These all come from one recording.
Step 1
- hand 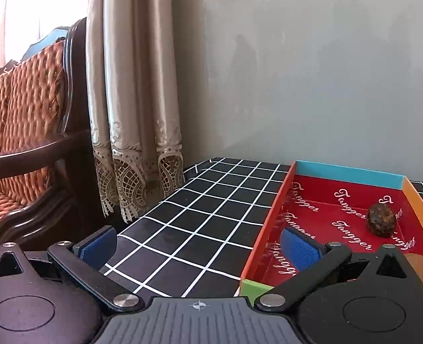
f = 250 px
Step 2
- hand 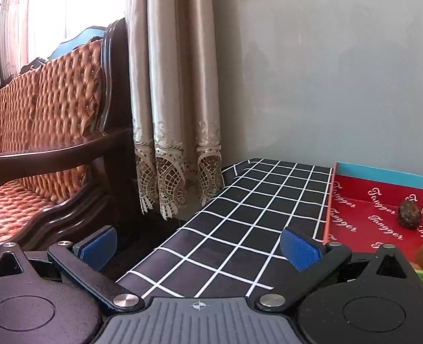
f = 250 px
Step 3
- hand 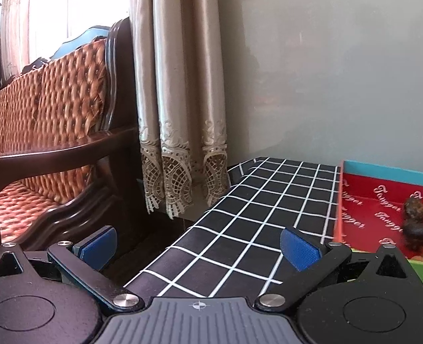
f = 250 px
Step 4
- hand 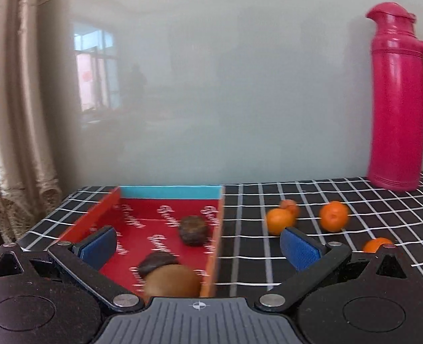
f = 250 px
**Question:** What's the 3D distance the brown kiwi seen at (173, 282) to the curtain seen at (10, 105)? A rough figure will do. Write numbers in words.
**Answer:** Fifty-eight centimetres.

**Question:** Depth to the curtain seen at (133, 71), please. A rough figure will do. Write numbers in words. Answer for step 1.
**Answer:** Forty-eight centimetres.

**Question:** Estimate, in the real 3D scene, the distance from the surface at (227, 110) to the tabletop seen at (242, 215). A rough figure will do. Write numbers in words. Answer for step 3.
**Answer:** Thirty-seven centimetres.

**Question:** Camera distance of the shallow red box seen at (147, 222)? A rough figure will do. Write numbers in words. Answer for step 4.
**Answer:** Thirty-eight centimetres.

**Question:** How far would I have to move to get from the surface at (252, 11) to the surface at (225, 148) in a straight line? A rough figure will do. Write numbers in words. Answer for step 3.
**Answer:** Thirty-five centimetres.

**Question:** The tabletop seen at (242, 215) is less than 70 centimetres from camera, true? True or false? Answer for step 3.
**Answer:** True.

